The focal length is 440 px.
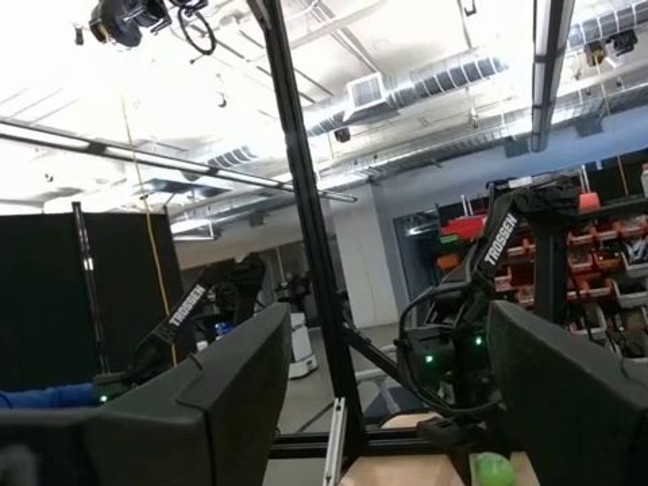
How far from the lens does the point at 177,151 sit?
430.4 centimetres

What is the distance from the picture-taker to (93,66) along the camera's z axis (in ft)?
10.249

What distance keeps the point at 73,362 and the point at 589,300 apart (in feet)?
8.052

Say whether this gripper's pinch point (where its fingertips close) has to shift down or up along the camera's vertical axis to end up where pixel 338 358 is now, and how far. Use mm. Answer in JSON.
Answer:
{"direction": "down", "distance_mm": 183}

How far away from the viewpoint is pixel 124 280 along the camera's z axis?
242.6 centimetres

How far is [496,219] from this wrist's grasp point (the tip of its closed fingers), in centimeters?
61.4

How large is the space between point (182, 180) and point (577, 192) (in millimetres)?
4345

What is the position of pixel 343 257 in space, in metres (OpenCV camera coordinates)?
(0.244, 0.172, 5.306)

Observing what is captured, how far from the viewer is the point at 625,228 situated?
1.887m

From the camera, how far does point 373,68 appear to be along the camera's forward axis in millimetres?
3752

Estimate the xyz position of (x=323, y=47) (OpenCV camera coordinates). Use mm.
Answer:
(-1, -1530, 3441)

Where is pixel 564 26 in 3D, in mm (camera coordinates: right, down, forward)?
(1591, -1430, 2799)

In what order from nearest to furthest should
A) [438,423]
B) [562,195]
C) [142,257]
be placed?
[438,423], [562,195], [142,257]

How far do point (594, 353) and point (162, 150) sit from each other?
4.519 meters

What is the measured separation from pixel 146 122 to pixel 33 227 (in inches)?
77.47

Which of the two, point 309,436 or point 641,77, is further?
point 641,77

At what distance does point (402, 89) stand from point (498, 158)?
5.052 feet

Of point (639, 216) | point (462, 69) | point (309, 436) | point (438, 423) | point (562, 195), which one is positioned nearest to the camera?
point (438, 423)

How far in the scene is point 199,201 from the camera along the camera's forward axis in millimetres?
5121

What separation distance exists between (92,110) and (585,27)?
3.937m

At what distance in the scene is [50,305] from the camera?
2.114 meters

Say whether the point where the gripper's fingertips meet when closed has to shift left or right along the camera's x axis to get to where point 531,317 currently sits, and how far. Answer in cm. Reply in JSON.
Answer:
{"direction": "right", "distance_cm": 2.8}

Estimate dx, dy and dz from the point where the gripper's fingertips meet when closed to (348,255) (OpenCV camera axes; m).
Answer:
(0.292, 0.136, 5.165)

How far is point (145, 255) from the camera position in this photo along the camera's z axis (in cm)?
255.6

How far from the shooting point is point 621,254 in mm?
1891

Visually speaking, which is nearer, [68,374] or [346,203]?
[68,374]
